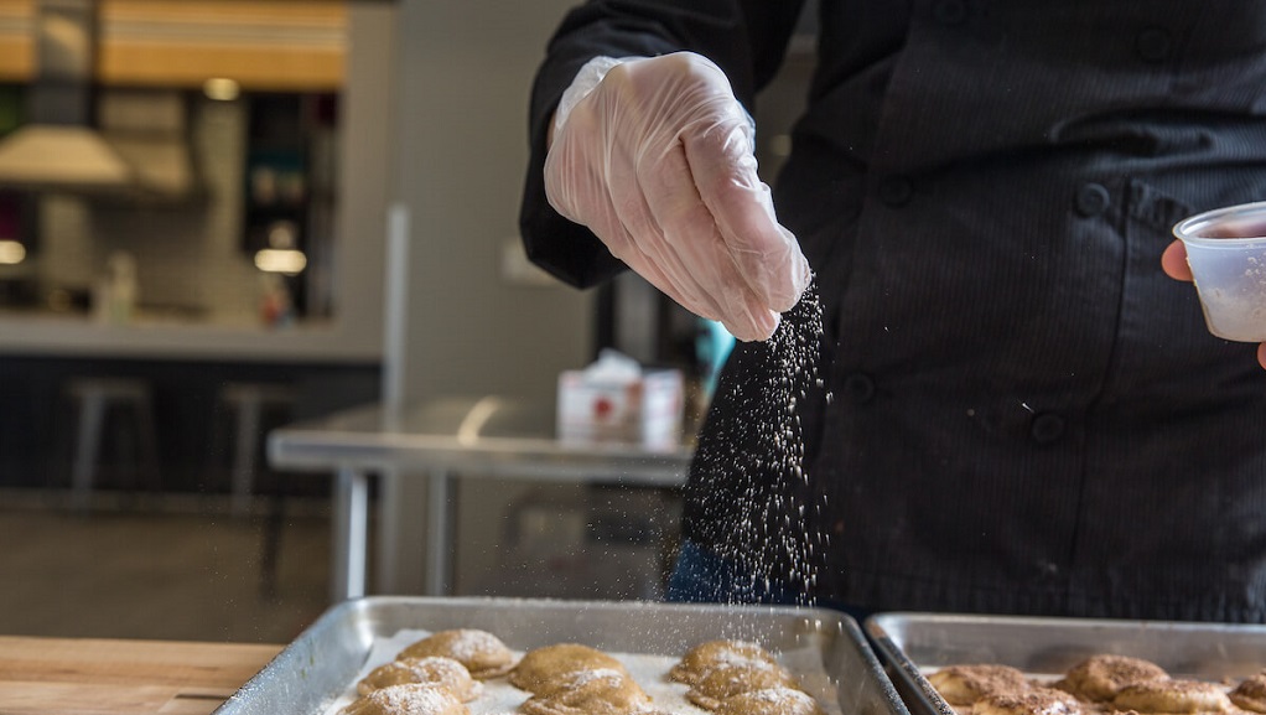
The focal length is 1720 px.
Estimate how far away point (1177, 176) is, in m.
1.177
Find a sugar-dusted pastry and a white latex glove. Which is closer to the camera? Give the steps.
Sugar-dusted pastry: pixel (421, 674), depth ≈ 102.9 cm
White latex glove: pixel (675, 186), depth ≈ 93.2 cm
Comparison: 93.2 < 102.9
Closer: white latex glove
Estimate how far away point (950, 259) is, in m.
1.169
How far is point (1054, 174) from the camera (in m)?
1.173
